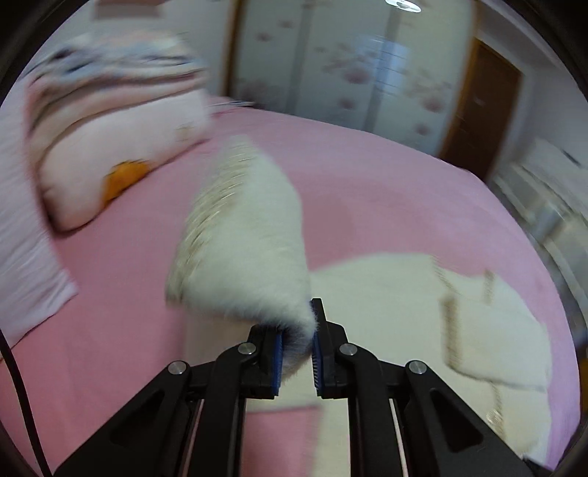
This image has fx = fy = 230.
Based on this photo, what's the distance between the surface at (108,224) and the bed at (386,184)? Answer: Best guess: 715 millimeters.
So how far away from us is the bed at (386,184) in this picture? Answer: I'd say 617 millimeters.
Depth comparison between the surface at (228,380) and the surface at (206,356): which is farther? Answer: The surface at (206,356) is the more distant one.
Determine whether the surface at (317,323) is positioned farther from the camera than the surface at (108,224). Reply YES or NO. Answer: NO
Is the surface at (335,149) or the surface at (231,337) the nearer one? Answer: The closer one is the surface at (231,337).
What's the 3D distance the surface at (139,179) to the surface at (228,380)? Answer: It's about 585 millimeters.
